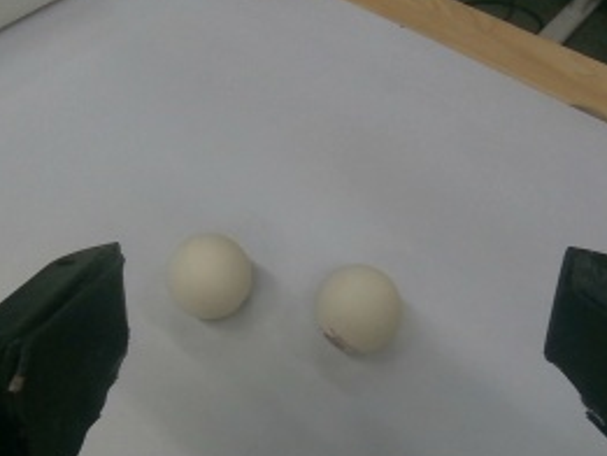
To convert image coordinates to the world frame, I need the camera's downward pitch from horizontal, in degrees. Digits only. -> 54
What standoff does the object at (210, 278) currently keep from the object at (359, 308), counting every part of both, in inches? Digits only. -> 1.2
